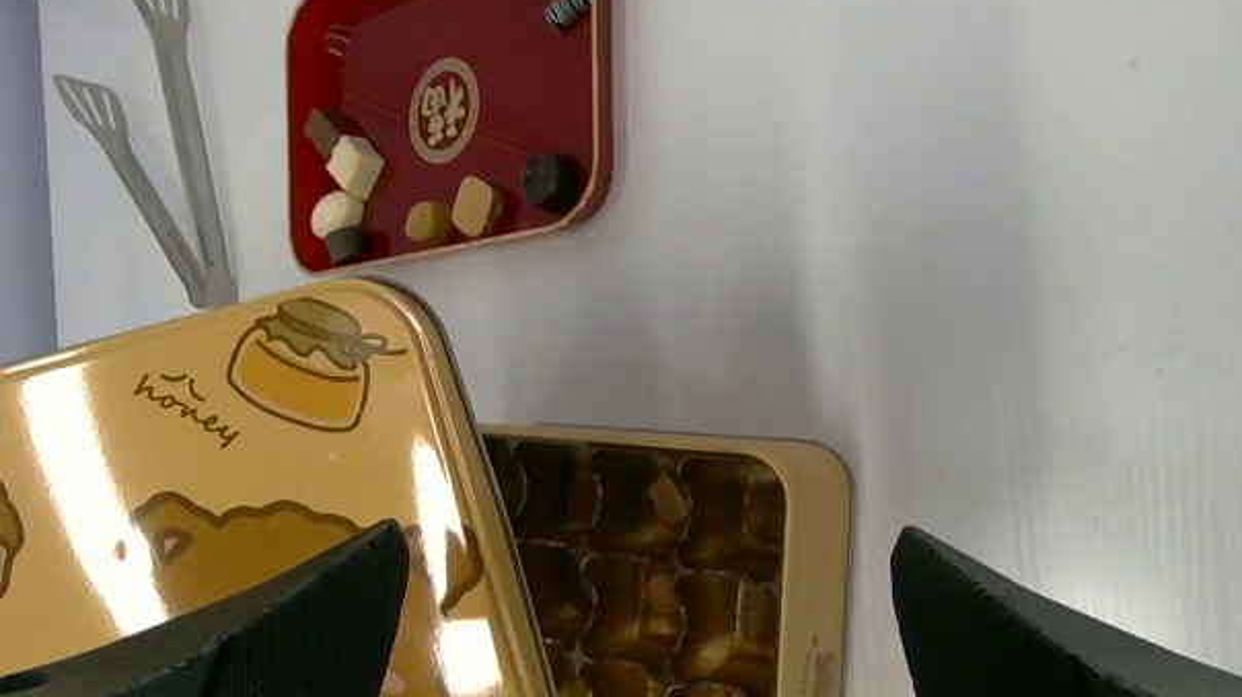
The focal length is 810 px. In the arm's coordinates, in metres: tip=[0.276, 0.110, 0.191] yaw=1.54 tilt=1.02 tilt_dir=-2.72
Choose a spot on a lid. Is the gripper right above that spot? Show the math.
Lid: at (186, 459)
Where the gripper would land: (933, 498)
Error right in the image ≈ -0.103 m
Error up in the image ≈ 0.015 m
Image right, in the arm's axes = (cos(yaw), sin(yaw)) = (cos(1.54), sin(1.54)) = (0.031, 1.000)
Image up, in the arm's axes = (-sin(yaw), cos(yaw)) = (-1.000, 0.031)
Move = error right × image right + error up × image up = -0.103 × (0.031, 1.000) + 0.015 × (-1.000, 0.031) = (-0.018, -0.103) m
Goal = tip + move = (0.276, 0.110) + (-0.018, -0.103) = (0.258, 0.007) m
Length of the move = √((-0.018)² + (-0.103)²) = 0.105 m
Lined up (within 0.02 m)? 0.105 ≥ 0.02, so no
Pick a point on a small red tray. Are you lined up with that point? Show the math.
Small red tray: at (404, 23)
Where the gripper would land: (933, 498)
Error right in the image ≈ -0.289 m
Error up in the image ≈ 0.254 m
Image right, in the arm's axes = (cos(yaw), sin(yaw)) = (cos(1.54), sin(1.54)) = (0.031, 1.000)
Image up, in the arm's axes = (-sin(yaw), cos(yaw)) = (-1.000, 0.031)
Move = error right × image right + error up × image up = -0.289 × (0.031, 1.000) + 0.254 × (-1.000, 0.031) = (-0.263, -0.281) m
Goal = tip + move = (0.276, 0.110) + (-0.263, -0.281) = (0.013, -0.171) m
Length of the move = √((-0.263)² + (-0.281)²) = 0.385 m
Lined up (within 0.02 m)? 0.385 ≥ 0.02, so no
